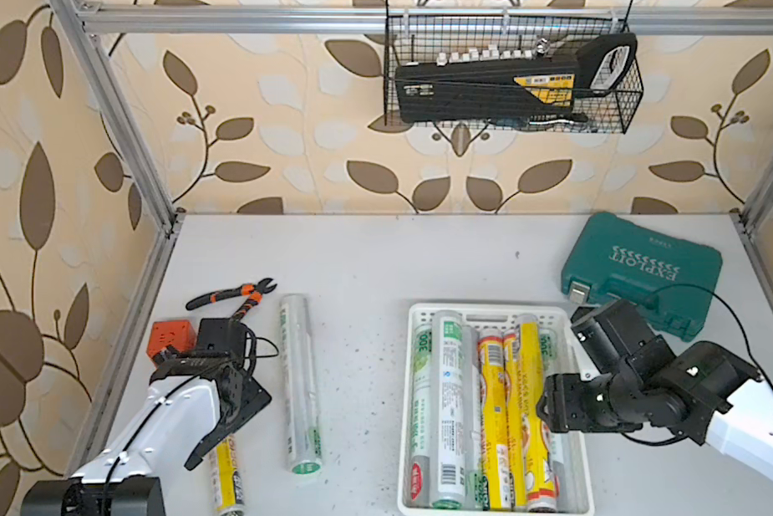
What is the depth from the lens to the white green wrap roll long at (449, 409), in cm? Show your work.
True span: about 30.3 cm
Edges: (449, 309), (449, 509)
Span in the image = 509 - 309 = 200 px
Focal length: about 620 px
Depth = focal length * true span / span in the image = 620 * 30.3 / 200 = 93.9 cm
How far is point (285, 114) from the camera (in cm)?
108.6
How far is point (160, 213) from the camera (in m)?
1.237
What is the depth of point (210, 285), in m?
1.116
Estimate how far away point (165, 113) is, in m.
1.086
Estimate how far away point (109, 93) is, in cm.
102.6
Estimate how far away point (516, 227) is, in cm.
121.6
